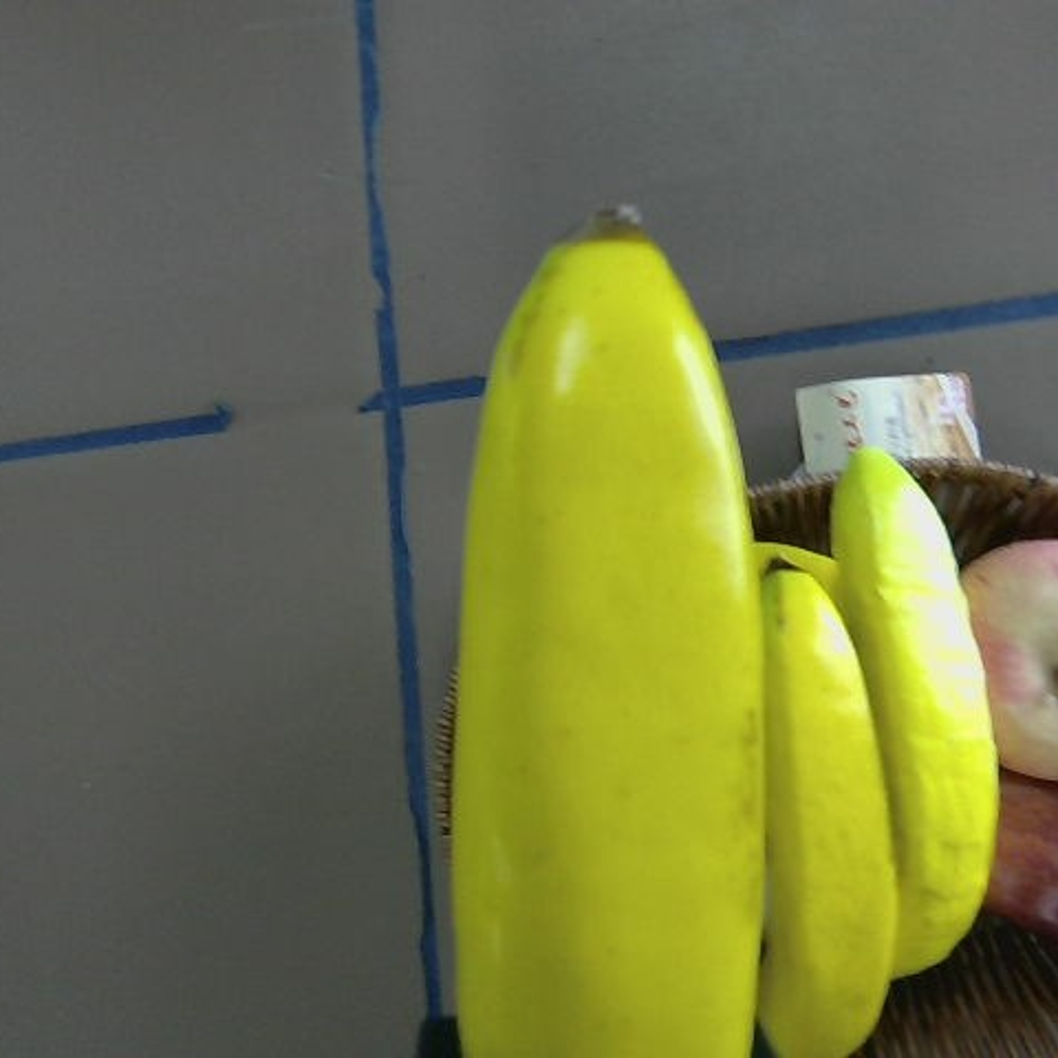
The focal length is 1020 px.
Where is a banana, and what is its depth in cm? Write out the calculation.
Position in the image: (607, 770)
Opposite edges: (459, 633), (761, 633)
Apparent span = 761 - 459 = 302 px
Physical span ~ 3.8 cm
Depth = focal length * physical span / apparent span = 1020 * 3.8 / 302 = 12.8 cm
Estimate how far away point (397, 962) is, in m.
0.448
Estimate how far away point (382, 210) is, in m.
0.486
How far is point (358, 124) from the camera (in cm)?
48.7
